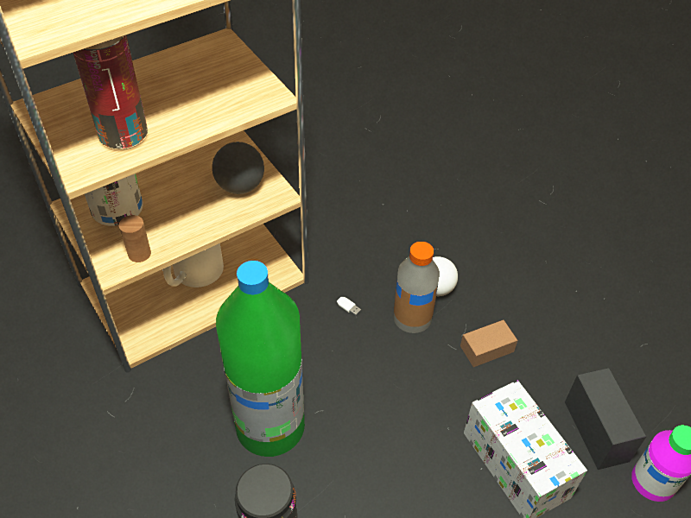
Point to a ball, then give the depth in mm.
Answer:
(237, 167), 981 mm

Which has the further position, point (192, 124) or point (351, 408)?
point (351, 408)

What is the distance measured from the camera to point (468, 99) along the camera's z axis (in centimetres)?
143.1

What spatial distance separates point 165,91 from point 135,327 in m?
0.350

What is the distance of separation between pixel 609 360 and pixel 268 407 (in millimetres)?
488

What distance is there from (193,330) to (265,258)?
0.158 meters

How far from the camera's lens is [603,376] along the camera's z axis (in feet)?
3.220

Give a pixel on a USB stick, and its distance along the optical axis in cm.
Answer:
(348, 306), 112.2 cm

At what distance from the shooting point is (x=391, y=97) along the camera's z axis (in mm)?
1432

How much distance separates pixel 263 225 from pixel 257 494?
1.656ft

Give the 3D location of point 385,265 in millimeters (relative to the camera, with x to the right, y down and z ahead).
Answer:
(60, 10, 1180)

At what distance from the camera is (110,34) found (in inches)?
27.90

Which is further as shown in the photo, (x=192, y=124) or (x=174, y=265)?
(x=174, y=265)

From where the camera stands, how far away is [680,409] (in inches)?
40.65

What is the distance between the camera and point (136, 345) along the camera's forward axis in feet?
3.514

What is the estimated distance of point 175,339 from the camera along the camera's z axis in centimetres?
107.8

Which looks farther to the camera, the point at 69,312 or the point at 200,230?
the point at 69,312

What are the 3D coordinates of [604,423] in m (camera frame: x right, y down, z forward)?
(0.308, 0.196, 0.940)

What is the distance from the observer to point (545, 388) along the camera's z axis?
1.050m
